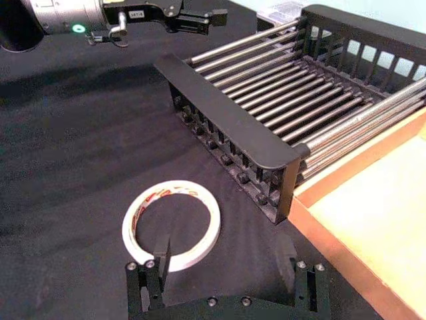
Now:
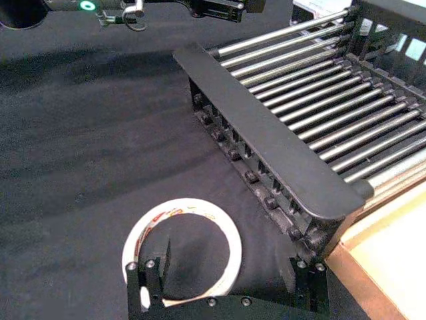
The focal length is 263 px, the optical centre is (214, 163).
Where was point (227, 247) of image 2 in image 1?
[208, 215]
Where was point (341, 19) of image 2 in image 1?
[294, 27]
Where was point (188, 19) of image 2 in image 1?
[165, 35]
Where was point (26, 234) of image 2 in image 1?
[37, 222]
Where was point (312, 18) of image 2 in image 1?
[272, 27]
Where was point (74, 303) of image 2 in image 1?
[84, 269]
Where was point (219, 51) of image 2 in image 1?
[193, 59]
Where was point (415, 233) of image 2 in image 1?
[358, 191]
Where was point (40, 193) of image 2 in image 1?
[46, 189]
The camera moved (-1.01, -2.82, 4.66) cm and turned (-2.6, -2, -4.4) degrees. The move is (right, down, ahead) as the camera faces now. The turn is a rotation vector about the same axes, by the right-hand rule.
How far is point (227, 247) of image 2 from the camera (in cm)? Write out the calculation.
Match in image 1: (208, 215)
Lens distortion: small
Corrected for the turn = (208, 215) rotated by (2.6, 2, 4.4) degrees = (214, 202)
Disparity in y = 202 − 247 = -45 px
Pixels from centre = 202 − 163 = 39 px
Depth = (focal length × move down − pixels from centre × move ahead) / disparity = (263 × (-2.82) − 39 × 4.66) / (-45) = (-741.66 − 181.74) / (-45) = -923.4 / (-45) = 20.5 cm
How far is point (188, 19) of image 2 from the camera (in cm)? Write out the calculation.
Match in image 1: (165, 35)
Lens distortion: small
Corrected for the turn = (165, 35) rotated by (2.6, 2, 4.4) degrees = (184, 18)
Disparity in x = 184 − 188 = -4 px, too small to triangulate
Depth ≈ 51.4 cm
